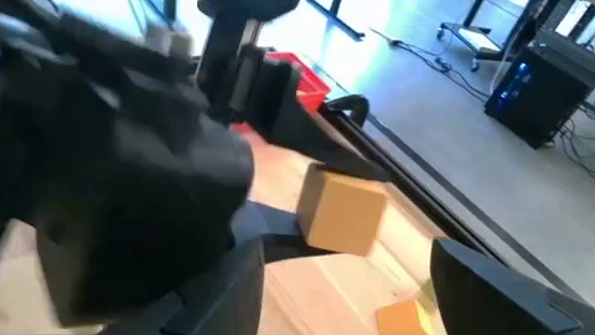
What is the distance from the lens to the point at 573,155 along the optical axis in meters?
2.731

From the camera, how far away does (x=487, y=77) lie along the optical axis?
3.415 metres

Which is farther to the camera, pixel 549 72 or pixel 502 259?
pixel 549 72

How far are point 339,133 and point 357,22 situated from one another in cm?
317.2

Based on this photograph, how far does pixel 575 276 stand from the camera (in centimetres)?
181.2

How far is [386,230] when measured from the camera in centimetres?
48.7

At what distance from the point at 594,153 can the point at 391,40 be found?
5.839ft

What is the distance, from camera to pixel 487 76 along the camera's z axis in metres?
3.416

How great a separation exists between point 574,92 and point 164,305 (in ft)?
10.056

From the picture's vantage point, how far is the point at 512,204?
2123 millimetres

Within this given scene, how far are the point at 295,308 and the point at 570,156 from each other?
3.022 m

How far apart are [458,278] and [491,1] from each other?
4.748 meters

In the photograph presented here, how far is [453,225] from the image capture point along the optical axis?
19.78 inches

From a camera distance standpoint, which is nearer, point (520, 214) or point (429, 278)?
point (429, 278)

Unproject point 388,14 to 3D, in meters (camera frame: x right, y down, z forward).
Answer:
(0.878, -1.467, 3.879)

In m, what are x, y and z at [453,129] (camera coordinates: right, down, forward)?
(1.014, -0.245, 2.580)

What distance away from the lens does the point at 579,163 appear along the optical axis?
2663 mm

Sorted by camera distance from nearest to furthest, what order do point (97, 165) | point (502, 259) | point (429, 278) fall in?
point (97, 165) → point (429, 278) → point (502, 259)

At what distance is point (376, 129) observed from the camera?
2344mm

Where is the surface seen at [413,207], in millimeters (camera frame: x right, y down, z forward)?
(156, 54, 531)

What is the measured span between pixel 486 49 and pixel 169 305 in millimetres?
3970

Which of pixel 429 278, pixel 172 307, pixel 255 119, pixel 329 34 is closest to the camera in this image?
pixel 172 307

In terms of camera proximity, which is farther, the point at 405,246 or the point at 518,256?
the point at 518,256
